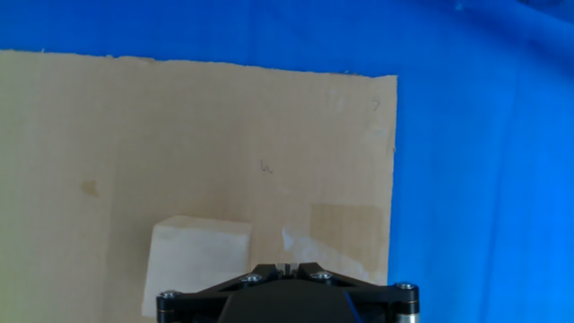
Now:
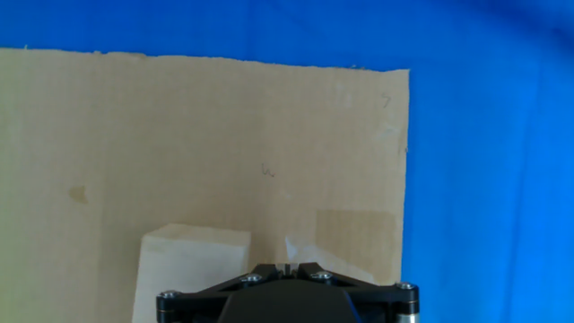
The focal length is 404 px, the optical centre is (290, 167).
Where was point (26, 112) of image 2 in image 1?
[42, 111]
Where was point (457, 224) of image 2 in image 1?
[440, 219]
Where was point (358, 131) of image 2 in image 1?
[350, 132]
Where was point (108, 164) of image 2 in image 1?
[119, 160]
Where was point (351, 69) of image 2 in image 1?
[344, 75]
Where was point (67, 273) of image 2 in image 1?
[79, 260]
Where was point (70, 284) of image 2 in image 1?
[81, 271]
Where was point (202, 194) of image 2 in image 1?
[205, 188]
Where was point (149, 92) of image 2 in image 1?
[157, 94]
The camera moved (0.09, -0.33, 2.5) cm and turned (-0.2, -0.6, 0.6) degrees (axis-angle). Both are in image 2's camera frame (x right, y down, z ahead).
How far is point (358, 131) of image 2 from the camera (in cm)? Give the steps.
Same point in image 1: (350, 132)
Lens distortion: small
With the camera's turn undone = (350, 132) rotated by (0.2, 0.6, -0.6) degrees = (354, 130)
Shift in x = 354 - 358 = -4 px, too small to triangulate
Estimated depth ≈ 30.4 cm
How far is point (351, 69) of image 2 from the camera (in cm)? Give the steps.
Same point in image 1: (344, 75)
Lens distortion: small
With the camera's turn undone = (344, 75) rotated by (0.2, 0.6, -0.6) degrees = (347, 73)
Shift in x = 347 - 351 = -4 px, too small to triangulate
Estimated depth ≈ 30.5 cm
